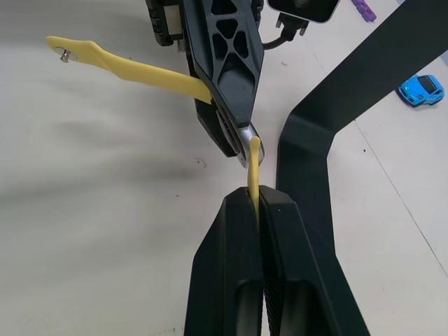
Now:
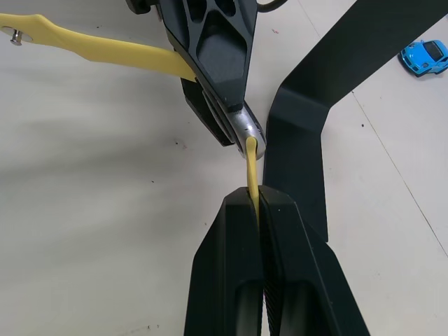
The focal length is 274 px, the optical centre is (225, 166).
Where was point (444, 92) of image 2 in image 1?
[439, 121]
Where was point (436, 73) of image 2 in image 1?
[430, 104]
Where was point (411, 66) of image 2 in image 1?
[408, 97]
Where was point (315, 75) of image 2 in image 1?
[322, 104]
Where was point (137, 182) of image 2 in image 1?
[166, 194]
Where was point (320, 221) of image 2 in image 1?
[327, 236]
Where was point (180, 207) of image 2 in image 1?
[203, 218]
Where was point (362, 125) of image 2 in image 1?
[364, 150]
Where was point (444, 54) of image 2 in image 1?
[437, 88]
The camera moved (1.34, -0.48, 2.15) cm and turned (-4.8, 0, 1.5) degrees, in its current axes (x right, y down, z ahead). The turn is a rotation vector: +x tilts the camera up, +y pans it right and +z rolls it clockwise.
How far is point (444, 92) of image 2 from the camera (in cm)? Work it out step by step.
Match in image 1: (439, 121)
Lens distortion: too large to triangulate
Depth by eye ≈ 38.4 cm
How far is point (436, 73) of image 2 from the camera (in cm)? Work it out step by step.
Match in image 1: (430, 104)
Lens distortion: too large to triangulate
Depth by eye ≈ 39.3 cm
